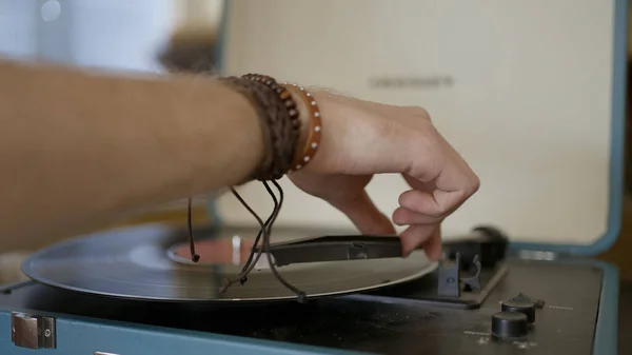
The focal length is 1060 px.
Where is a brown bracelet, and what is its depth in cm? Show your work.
Pixel: (272, 122)
Opposite edges: (259, 75), (284, 173)
Apparent size = √((284 − 259)² + (173 − 75)²) = 101 px
Physical size ≈ 6.3 cm
Distance from the camera = focal length × physical size / apparent size = 1060 × 6.3 / 101 = 66.1 cm
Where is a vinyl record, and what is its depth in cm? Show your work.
Pixel: (203, 281)
Opposite edges: (26, 262), (428, 272)
Apparent size = √((428 − 26)² + (272 − 262)²) = 402 px
Physical size ≈ 30.2 cm
Distance from the camera = focal length × physical size / apparent size = 1060 × 30.2 / 402 = 79.6 cm
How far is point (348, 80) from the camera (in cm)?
112.6
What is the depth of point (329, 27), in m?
1.130
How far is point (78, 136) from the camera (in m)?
0.572
